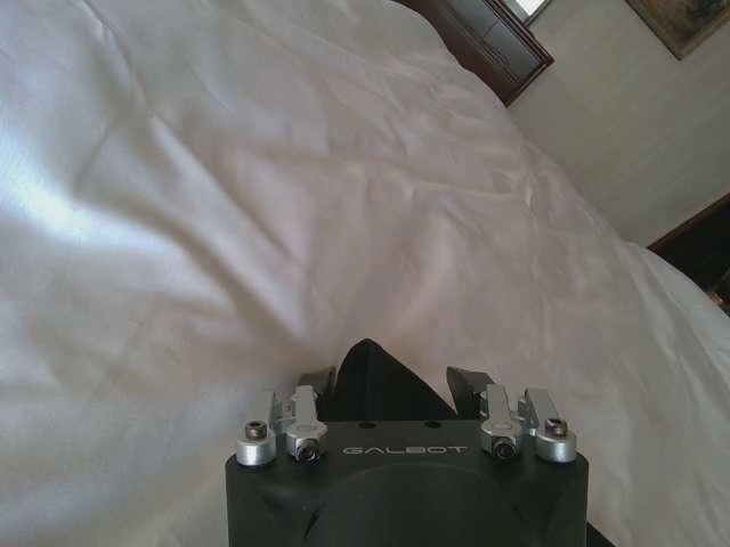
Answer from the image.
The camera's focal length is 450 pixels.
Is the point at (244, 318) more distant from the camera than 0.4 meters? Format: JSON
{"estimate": false}
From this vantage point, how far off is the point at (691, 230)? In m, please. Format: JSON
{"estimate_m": 3.122}
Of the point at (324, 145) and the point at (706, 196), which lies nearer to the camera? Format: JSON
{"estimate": "point at (324, 145)"}
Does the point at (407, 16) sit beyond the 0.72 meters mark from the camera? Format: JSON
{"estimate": true}
